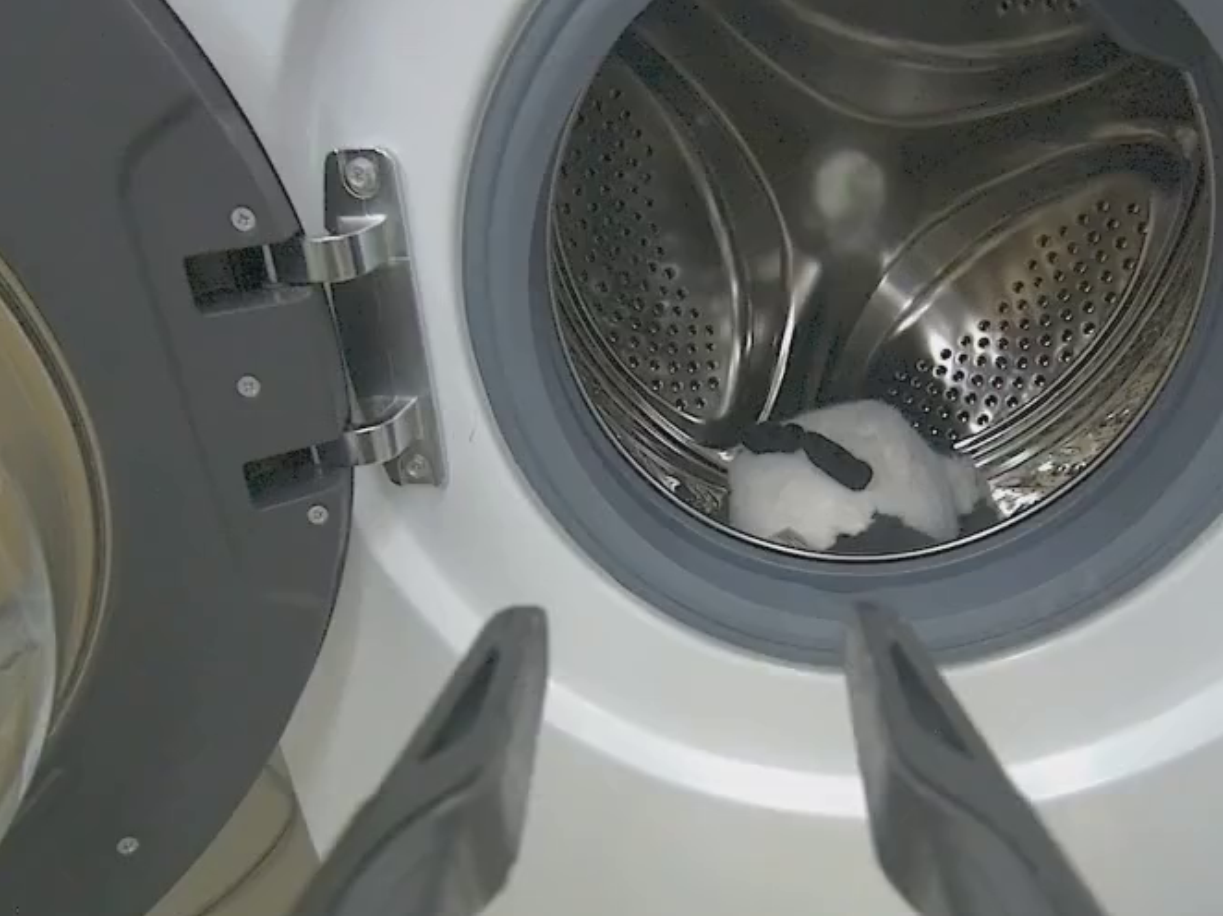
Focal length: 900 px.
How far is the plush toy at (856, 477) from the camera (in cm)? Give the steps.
True size ≈ 15.2 cm
Edge pixels: (728, 477), (981, 477)
Size in pixels = 981 - 728 = 253 px
Depth = focal length * true size / size in pixels = 900 * 15.2 / 253 = 54.1 cm
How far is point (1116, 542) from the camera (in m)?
0.39
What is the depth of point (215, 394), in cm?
31.7
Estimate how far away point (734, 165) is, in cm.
49.9
